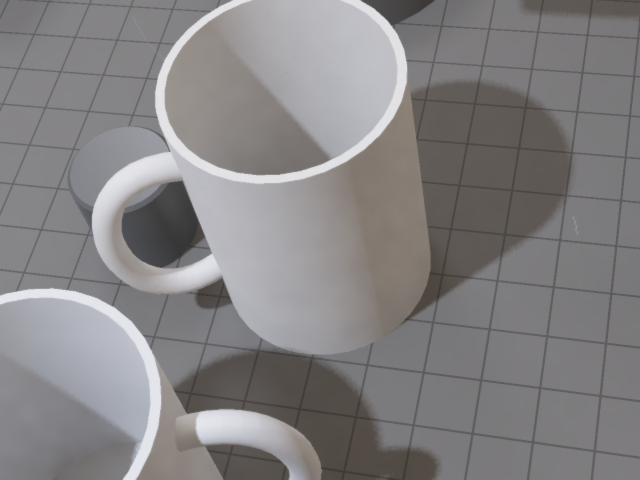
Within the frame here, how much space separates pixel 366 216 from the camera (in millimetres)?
391

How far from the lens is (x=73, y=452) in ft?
1.433

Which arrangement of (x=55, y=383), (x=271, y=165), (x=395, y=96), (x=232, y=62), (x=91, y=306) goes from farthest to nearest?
(x=271, y=165)
(x=232, y=62)
(x=55, y=383)
(x=395, y=96)
(x=91, y=306)

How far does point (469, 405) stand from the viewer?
436 millimetres

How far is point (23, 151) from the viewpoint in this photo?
0.533m

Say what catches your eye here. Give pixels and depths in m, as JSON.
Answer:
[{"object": "mug", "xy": [278, 116], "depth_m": 0.457}]

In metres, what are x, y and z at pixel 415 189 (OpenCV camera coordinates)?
(0.033, -0.018, 0.416)

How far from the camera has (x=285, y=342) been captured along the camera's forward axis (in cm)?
45.4

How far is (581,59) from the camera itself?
20.31 inches

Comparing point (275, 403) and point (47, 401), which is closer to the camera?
point (47, 401)

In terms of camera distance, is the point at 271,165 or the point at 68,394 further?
the point at 271,165

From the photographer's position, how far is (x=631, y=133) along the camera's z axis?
491 millimetres

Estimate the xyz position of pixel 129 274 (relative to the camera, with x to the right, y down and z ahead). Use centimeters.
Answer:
(-6.8, 1.2, 42.8)

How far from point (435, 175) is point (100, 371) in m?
0.171

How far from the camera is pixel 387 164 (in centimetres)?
38.1

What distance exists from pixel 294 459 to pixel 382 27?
142mm

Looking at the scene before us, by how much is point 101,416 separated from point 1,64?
216 millimetres

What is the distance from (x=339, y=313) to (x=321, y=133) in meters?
0.078
